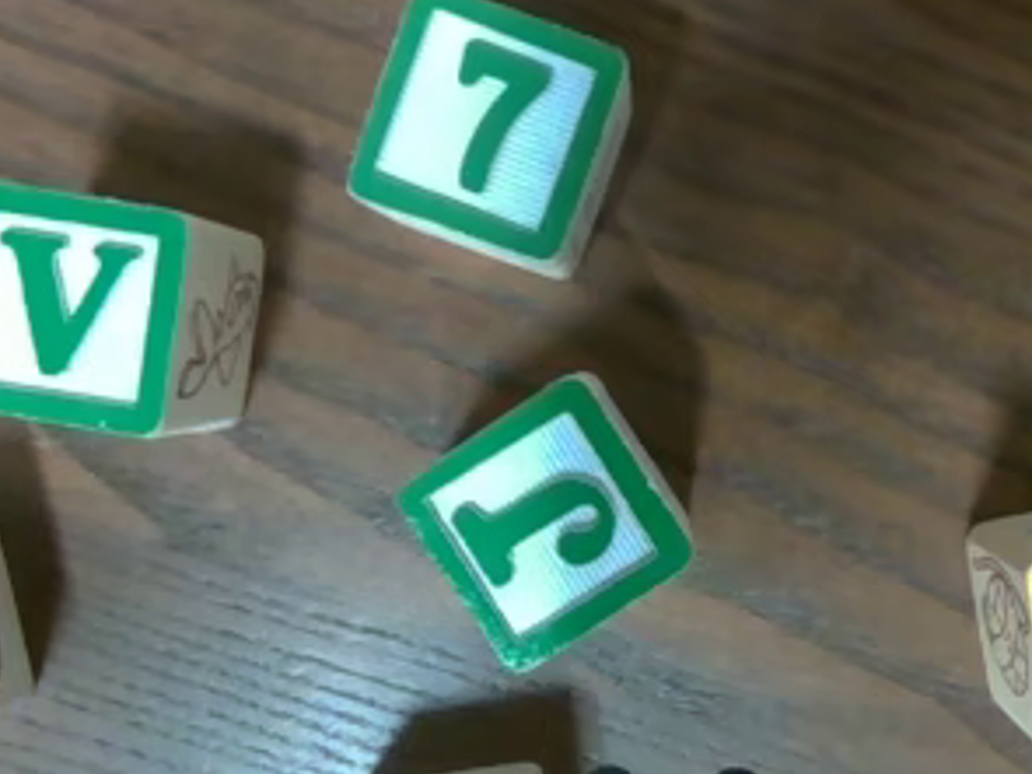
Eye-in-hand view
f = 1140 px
Since the green-lettered cube at (106,288) won't move, the green-lettered block at (540,513) must go to the left in the image to meet it.
Along the image's vertical axis, the green-lettered cube at (106,288) is displaced from the green-lettered block at (540,513) in this direction: up.
